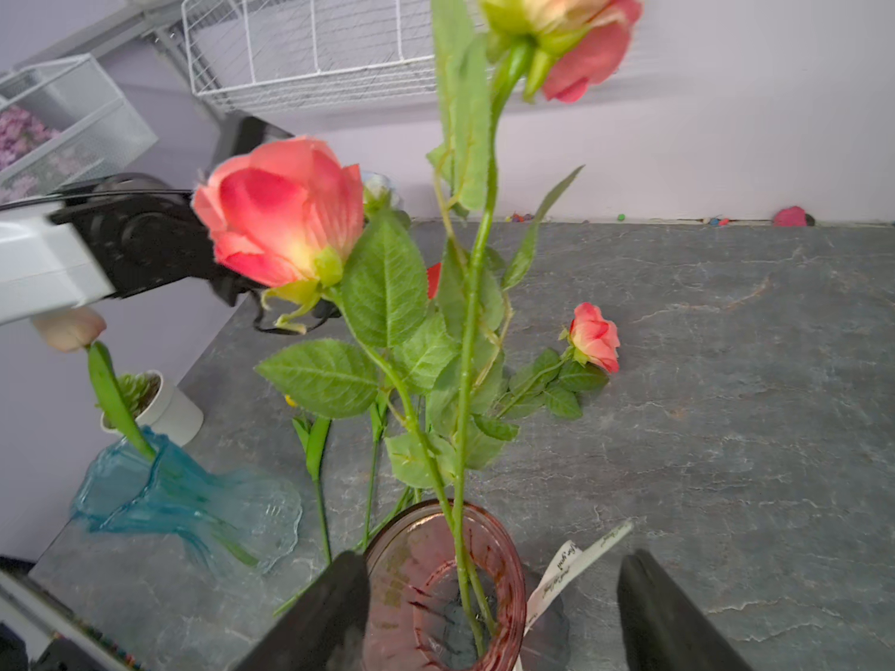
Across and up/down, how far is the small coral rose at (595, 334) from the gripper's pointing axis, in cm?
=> 12.3 cm right, then 11.3 cm down.
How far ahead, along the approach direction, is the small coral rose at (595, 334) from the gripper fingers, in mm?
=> 377 mm.
